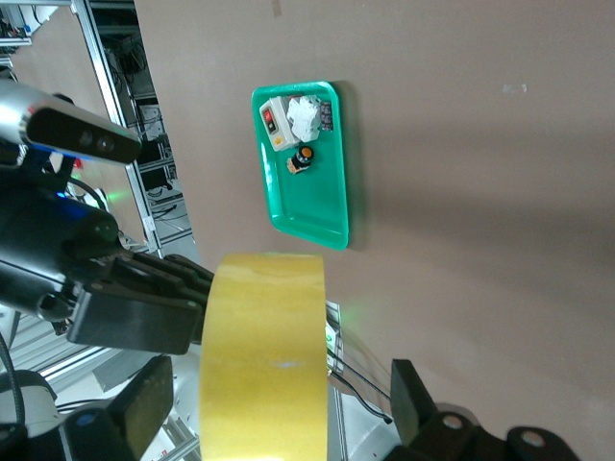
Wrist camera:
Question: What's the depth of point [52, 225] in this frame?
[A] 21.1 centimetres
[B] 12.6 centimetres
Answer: A

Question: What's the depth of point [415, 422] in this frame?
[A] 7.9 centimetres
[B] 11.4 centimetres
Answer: B

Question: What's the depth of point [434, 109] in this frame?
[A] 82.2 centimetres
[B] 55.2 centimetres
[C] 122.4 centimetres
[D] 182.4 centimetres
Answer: B

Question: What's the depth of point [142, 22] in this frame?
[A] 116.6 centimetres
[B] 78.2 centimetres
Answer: A

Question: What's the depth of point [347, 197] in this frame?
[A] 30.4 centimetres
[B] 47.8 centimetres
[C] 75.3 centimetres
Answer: C

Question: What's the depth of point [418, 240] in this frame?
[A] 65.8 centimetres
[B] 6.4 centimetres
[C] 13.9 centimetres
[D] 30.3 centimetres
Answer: A

